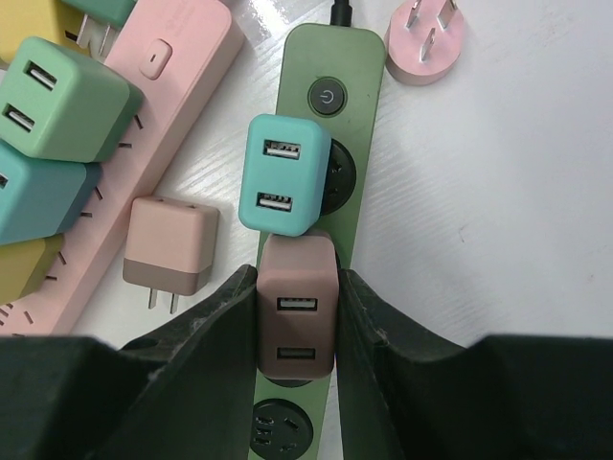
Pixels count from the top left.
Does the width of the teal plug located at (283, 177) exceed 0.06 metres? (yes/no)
No.

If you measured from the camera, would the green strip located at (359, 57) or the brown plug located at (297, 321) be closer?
The brown plug is nearer the lens.

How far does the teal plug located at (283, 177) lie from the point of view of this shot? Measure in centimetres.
Around 12.7 centimetres.

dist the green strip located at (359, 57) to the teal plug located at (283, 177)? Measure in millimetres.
Around 74 millimetres, point to point.

